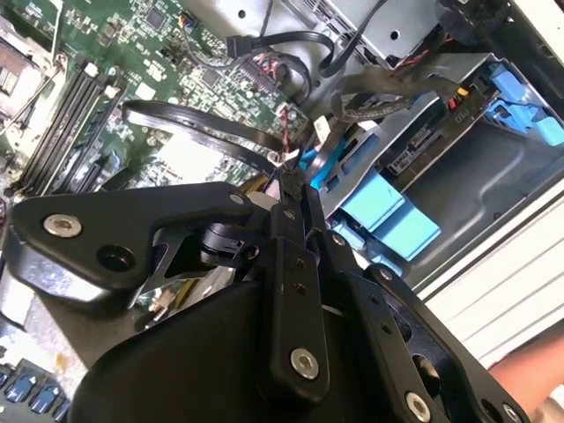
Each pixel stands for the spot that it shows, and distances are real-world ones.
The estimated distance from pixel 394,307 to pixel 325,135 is 6.5 inches.
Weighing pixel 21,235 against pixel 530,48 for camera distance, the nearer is pixel 21,235.
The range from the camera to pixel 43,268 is 2.4 inches.
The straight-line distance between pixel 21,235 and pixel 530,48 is 7.6 inches.
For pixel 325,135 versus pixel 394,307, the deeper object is pixel 325,135.
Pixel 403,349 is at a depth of 3.0 inches.
